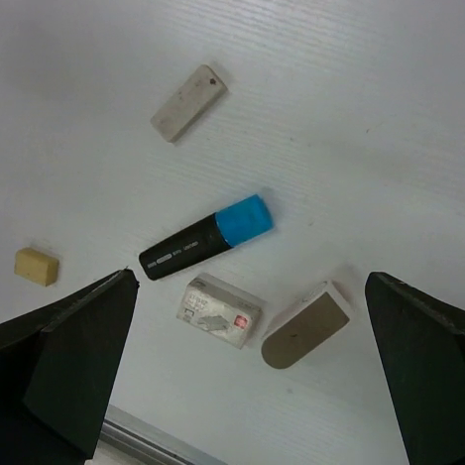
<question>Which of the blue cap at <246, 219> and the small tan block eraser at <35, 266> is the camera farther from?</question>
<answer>the small tan block eraser</answer>
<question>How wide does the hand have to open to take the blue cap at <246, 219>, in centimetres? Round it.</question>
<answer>~3 cm</answer>
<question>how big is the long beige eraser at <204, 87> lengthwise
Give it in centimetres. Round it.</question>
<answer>~5 cm</answer>
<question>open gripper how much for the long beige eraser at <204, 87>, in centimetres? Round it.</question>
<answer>~2 cm</answer>
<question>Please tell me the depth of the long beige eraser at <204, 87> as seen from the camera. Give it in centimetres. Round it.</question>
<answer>~25 cm</answer>
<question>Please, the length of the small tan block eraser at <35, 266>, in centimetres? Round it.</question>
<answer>~4 cm</answer>
